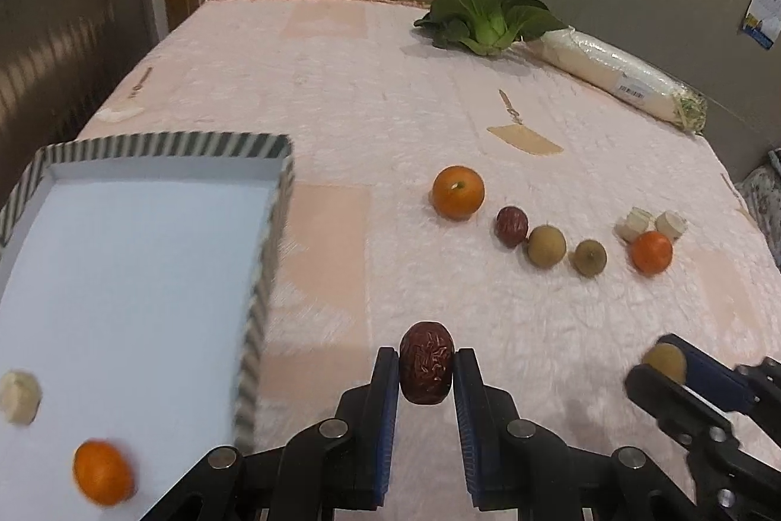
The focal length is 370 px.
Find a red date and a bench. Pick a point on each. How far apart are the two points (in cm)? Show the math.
Red date: at (426, 371), depth ≈ 11.6 cm
Bench: at (368, 83), depth ≈ 30.3 cm
Offset across the image ≈ 21.4 cm
Depth offset = 30.3 - 11.6 = 18.7 cm
Total distance = √(offset across the image² + depth offset²) = √(21.4² + 18.7²) = 28.4 cm
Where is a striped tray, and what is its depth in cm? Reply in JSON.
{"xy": [274, 218], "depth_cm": 17.0}
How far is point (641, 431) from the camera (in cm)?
18.4
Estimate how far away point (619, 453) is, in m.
0.065
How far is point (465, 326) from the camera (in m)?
0.198
